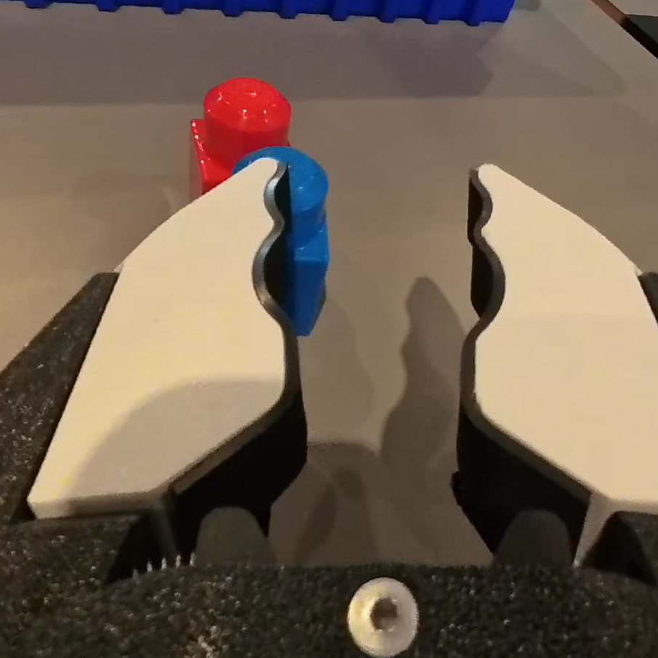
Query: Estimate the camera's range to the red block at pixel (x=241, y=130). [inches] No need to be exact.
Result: Approx. 7 in
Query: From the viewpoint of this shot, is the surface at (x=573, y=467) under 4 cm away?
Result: No
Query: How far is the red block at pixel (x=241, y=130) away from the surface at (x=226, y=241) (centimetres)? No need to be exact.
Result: Approx. 8 cm
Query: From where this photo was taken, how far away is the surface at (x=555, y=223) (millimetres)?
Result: Approx. 98 mm
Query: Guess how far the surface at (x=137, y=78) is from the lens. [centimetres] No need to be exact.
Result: Approx. 26 cm
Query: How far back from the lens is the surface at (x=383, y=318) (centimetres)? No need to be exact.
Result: Approx. 21 cm
